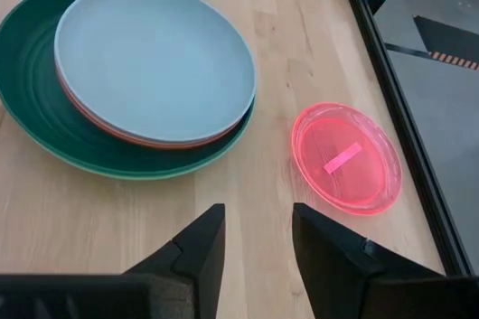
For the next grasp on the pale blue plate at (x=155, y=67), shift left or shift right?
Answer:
Left.
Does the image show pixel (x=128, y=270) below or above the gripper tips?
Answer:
Below.
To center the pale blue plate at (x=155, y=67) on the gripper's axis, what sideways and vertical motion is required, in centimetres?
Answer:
Left 9 centimetres, up 4 centimetres.
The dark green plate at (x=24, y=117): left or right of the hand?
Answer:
Left.
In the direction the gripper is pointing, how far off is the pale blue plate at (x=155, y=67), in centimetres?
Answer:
22 centimetres.
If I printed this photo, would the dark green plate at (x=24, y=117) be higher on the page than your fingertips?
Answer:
Yes.
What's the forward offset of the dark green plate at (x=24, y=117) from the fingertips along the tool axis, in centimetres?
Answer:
14 centimetres.
